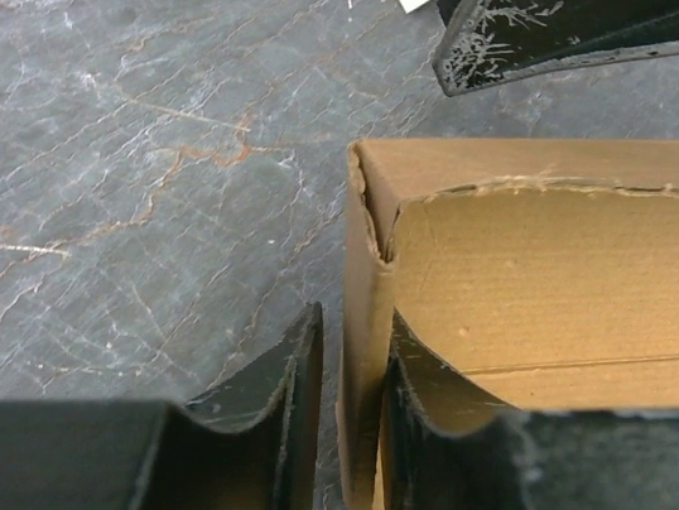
Where along the depth axis is the box seen at (x=550, y=264), counting from the camera? 6.4 in
Is it the spot at (x=486, y=205) or the spot at (x=278, y=275) that's farther from the camera? the spot at (x=278, y=275)
Work out how far the box seen at (x=550, y=264) is from the spot at (x=645, y=384). 2.5 in
I'd like to know the distance between the spot at (x=278, y=275) and the spot at (x=152, y=397). 2.4 in
From the camera, how far is the spot at (x=645, y=384)? 6.9 in
whether the spot at (x=408, y=6) is farther from the viewer than the spot at (x=501, y=352)
Return a boolean. true
Tell me the distance between the camera and the spot at (x=152, y=397). 6.6 in
the depth at the spot at (x=673, y=290)? 6.6 in
